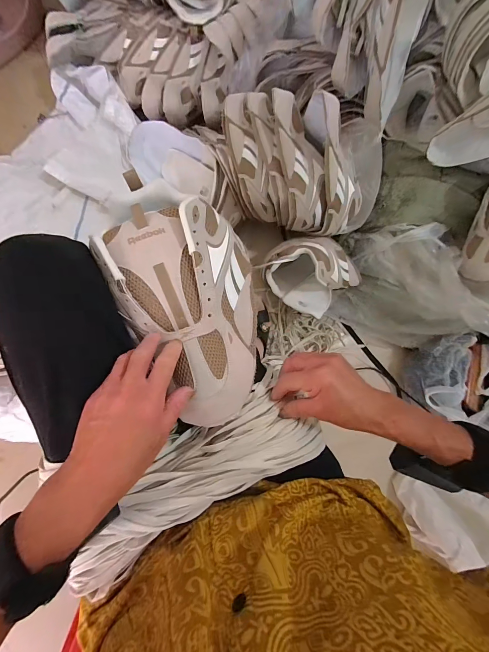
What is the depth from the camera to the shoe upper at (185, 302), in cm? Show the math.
Opposite edges: (132, 207), (245, 402)
Actual size parallel to the image plane ≈ 23.9 cm
Size in pixels = √((245 - 132)² + (402 - 207)²) = 225 px
Focal length ≈ 280 px
Depth = focal length × actual size / size in pixels = 280 × 23.9 / 225 = 29.7 cm
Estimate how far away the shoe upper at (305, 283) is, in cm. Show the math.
Opposite edges: (271, 250), (327, 311)
Actual size parallel to the image plane ≈ 19.1 cm
Size in pixels = √((327 - 271)² + (311 - 250)²) = 83 px
Depth = focal length × actual size / size in pixels = 280 × 19.1 / 83 = 64.4 cm
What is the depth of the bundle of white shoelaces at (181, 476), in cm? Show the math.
Opposite edges: (68, 586), (315, 422)
Actual size parallel to the image plane ≈ 30.4 cm
Size in pixels = √((315 - 68)² + (586 - 422)²) = 296 px
Depth = focal length × actual size / size in pixels = 280 × 30.4 / 296 = 28.8 cm
